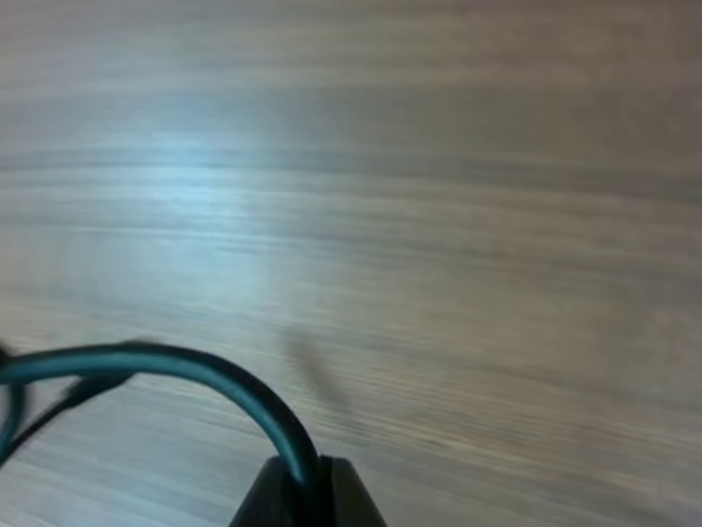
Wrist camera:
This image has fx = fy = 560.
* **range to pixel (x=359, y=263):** 33.0 cm
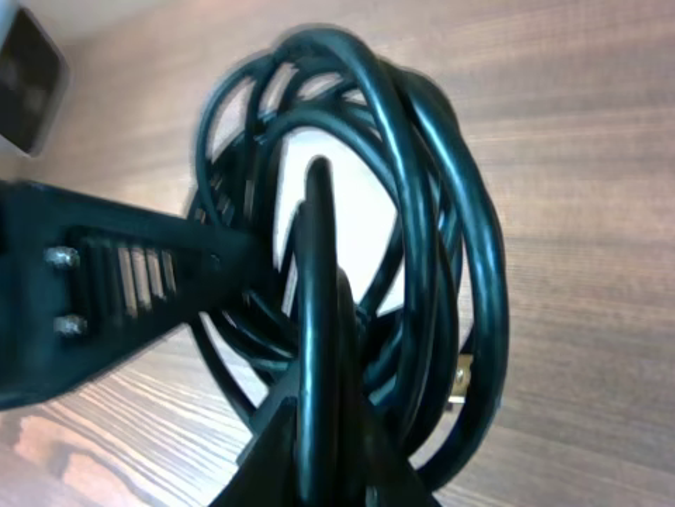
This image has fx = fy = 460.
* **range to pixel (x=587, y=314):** 30.6 cm
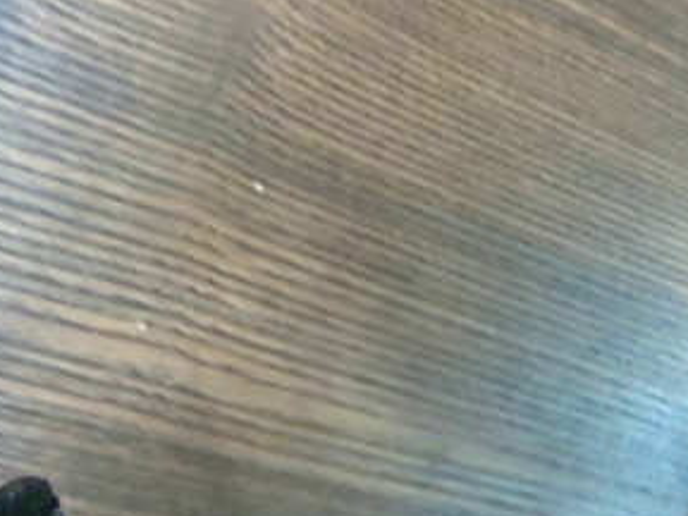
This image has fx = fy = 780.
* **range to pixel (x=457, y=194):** 15.7 cm
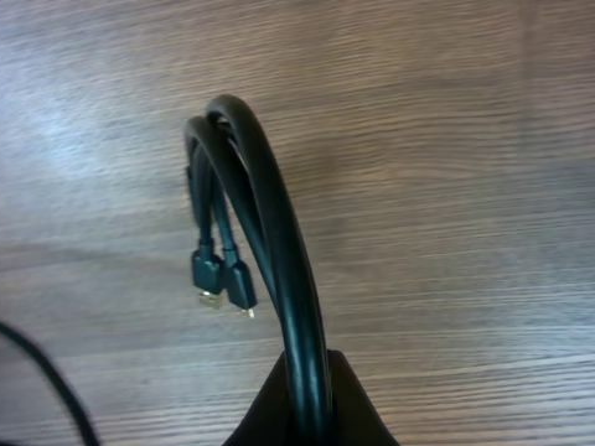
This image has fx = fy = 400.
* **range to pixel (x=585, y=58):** 19.5 cm
